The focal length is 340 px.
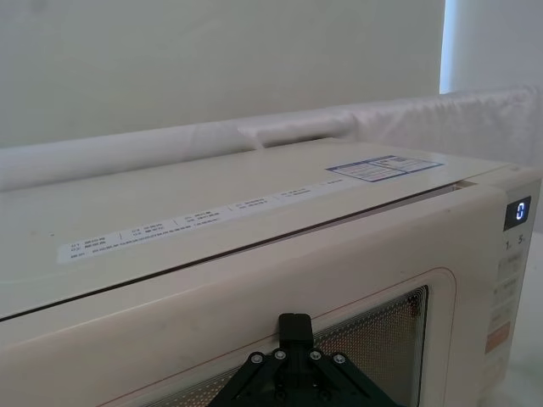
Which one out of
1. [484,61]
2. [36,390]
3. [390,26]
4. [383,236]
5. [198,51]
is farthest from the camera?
[484,61]

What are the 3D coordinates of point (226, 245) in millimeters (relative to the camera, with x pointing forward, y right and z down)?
(186, -26, 23)

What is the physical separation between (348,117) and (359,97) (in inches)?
7.84

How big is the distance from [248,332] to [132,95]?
0.426 meters

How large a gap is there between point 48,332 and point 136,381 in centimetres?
4.4

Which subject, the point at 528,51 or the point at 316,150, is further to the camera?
the point at 528,51

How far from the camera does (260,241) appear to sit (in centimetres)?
18.8

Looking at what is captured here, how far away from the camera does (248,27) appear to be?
0.546 meters

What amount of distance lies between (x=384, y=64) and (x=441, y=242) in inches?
24.60

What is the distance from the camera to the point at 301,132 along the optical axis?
506mm

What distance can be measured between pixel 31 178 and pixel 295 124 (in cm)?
33.7

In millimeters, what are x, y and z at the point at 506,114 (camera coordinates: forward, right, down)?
(757, 525, -202)

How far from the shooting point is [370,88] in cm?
72.5

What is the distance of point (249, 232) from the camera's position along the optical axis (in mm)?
198

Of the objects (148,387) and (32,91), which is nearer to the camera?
(148,387)

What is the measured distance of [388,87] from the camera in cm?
75.6

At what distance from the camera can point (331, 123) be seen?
1.740 feet

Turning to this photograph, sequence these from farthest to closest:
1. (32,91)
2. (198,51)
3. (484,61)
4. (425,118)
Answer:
(484,61), (425,118), (198,51), (32,91)

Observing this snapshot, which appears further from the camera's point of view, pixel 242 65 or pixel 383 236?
pixel 242 65

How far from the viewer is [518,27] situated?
2.503 ft

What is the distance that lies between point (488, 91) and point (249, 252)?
78.7cm

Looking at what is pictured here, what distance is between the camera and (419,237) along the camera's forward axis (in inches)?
8.11

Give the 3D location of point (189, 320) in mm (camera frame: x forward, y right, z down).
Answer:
(159, -40, 56)
